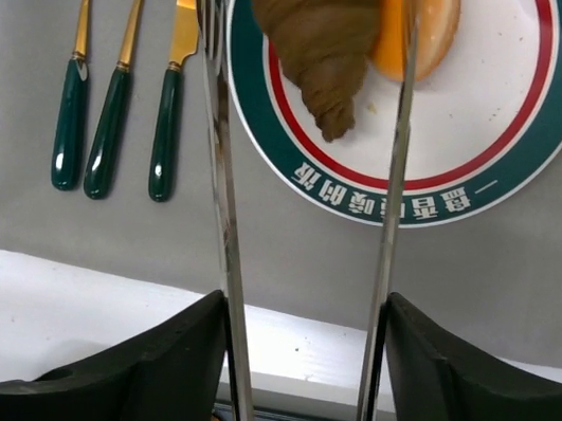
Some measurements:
In this image, the depth of the round plate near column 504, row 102 is roughly 23.4 cm.
The lateral move that lines the hand up with the round plate is 10.8 cm right.
